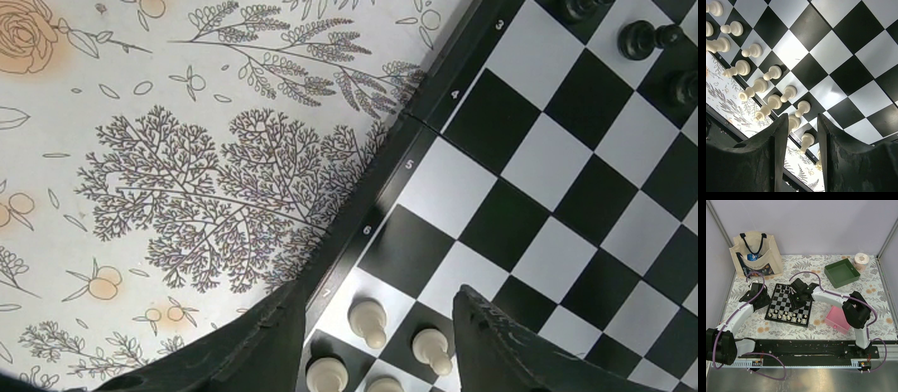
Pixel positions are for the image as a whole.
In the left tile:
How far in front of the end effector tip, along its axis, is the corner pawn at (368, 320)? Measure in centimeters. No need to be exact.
2
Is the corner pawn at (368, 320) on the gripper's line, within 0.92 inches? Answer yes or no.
no
